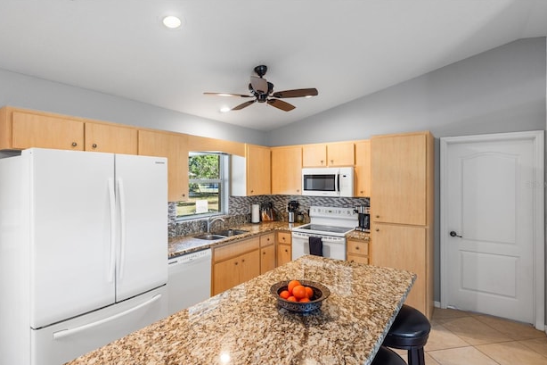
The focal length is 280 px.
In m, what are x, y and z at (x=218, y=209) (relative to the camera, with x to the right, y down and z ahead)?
(-0.85, 0.42, 4.38)

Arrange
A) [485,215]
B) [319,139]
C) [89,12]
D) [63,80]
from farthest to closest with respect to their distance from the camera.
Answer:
[319,139]
[485,215]
[63,80]
[89,12]

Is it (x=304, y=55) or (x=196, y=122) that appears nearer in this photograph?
(x=304, y=55)

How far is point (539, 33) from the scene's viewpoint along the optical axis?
9.93ft

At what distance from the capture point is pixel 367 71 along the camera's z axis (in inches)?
133

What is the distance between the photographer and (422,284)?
3164mm

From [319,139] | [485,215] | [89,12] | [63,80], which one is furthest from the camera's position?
[319,139]

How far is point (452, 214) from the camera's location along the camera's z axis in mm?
3613

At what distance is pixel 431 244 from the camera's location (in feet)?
11.3

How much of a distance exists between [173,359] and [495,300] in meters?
3.89

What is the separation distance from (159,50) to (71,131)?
99 cm

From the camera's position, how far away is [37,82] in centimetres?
242

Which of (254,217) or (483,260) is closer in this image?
(483,260)

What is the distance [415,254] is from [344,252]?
33.2 inches

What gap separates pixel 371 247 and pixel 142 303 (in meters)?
2.61

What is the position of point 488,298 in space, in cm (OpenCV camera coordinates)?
(260, 140, 342)

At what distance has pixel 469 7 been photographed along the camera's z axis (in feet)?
7.99

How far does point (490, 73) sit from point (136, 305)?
4.42 meters

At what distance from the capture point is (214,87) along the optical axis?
10.3 feet

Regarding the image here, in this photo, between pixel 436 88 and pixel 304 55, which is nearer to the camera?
pixel 304 55

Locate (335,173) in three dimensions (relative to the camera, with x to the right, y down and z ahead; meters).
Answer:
(0.87, -0.12, 3.98)

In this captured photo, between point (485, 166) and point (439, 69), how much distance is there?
1339mm

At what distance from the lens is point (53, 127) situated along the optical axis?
2.24 metres
